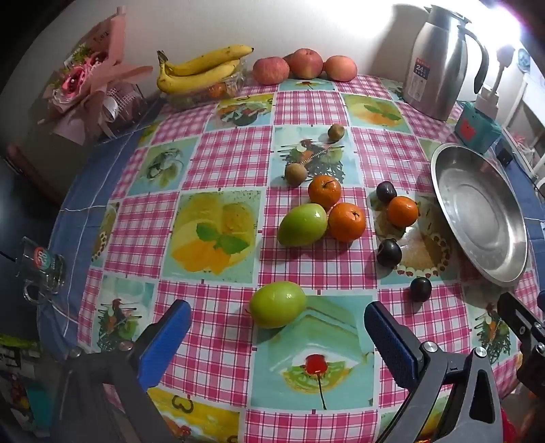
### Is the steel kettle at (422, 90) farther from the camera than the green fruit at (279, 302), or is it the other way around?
The steel kettle.

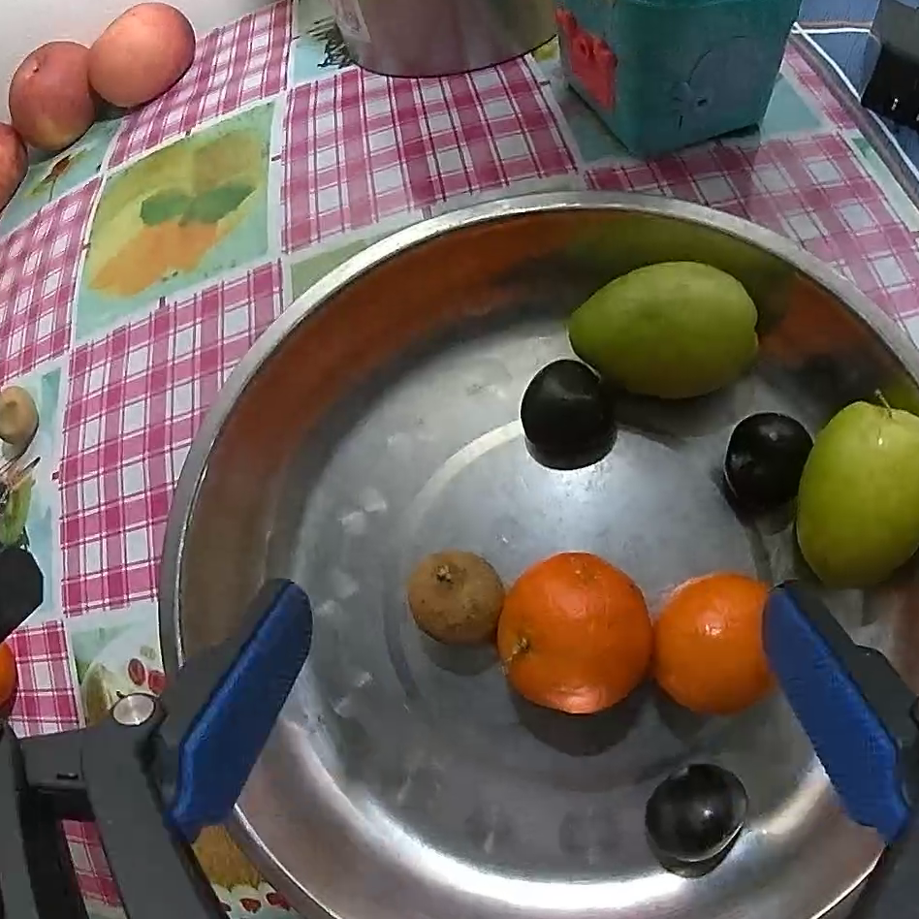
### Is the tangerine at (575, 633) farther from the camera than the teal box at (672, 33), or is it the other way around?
The teal box.

